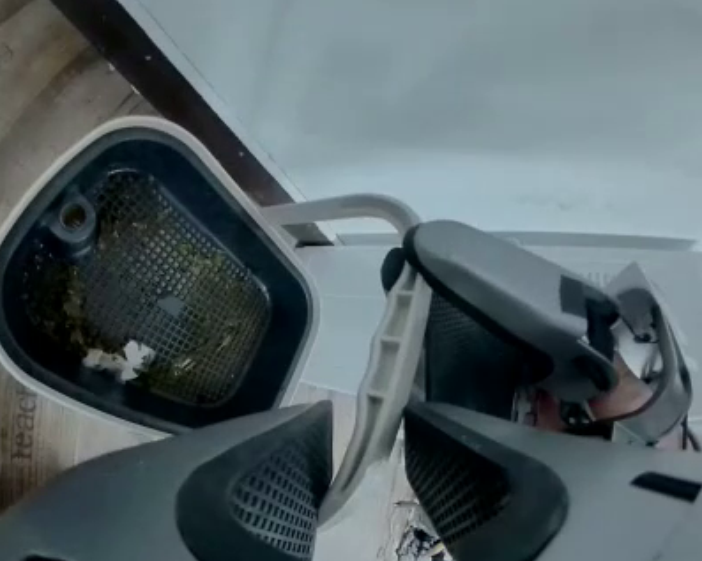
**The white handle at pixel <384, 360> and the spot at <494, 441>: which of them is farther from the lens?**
the white handle at pixel <384, 360>

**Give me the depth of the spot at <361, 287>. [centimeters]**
roughly 48.2 centimeters

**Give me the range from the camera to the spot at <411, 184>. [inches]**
roughly 13.6 inches

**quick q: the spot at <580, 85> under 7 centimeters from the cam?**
nope

